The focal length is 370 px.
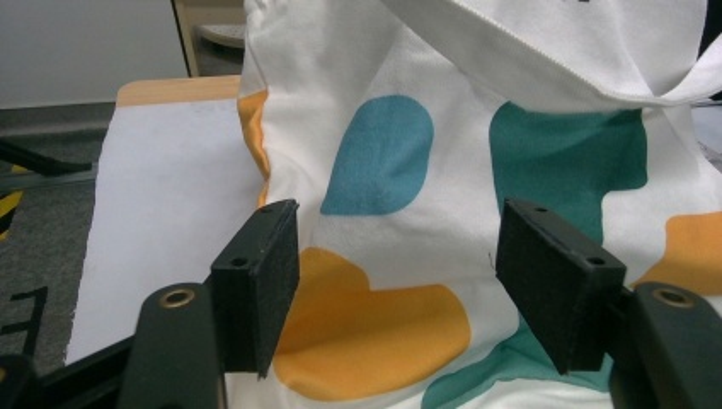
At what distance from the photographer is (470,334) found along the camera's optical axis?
0.667 ft

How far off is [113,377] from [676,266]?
24.2 centimetres

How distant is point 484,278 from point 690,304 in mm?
135

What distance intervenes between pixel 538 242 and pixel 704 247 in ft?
0.589

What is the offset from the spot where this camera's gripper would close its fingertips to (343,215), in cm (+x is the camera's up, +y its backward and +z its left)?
(0.3, -5.1, 1.8)

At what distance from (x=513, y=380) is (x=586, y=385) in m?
0.045

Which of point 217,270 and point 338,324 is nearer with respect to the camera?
point 217,270

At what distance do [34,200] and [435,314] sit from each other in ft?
4.243

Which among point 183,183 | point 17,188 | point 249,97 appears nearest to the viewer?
point 249,97

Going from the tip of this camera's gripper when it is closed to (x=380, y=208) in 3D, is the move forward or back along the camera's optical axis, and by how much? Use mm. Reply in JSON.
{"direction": "forward", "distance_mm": 47}

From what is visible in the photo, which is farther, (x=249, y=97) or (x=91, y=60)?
(x=91, y=60)

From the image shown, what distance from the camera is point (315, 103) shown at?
0.237m

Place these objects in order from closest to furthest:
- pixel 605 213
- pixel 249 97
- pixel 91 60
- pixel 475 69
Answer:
pixel 475 69
pixel 605 213
pixel 249 97
pixel 91 60

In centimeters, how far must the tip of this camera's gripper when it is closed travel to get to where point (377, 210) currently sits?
4.7

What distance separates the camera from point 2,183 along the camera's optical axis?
106.7 cm

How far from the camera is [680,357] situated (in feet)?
0.172

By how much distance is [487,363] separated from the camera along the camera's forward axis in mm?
211

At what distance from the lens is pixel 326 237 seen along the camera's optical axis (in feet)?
0.546

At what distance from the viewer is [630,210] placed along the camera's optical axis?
0.186 m

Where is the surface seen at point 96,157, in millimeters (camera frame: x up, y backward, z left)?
(155, -1205, 873)

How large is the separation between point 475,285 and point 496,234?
0.044 m

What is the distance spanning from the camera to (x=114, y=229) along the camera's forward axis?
26.2 centimetres

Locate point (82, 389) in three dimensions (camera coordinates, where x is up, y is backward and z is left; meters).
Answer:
(-0.031, -0.062, 0.047)

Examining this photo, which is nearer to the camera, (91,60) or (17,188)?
(17,188)

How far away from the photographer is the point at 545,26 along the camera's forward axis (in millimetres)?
184

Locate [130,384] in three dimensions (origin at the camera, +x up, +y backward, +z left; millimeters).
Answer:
(-25, -50, 32)

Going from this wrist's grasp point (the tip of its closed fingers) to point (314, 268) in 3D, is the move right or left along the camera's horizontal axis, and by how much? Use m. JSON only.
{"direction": "left", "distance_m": 0.031}
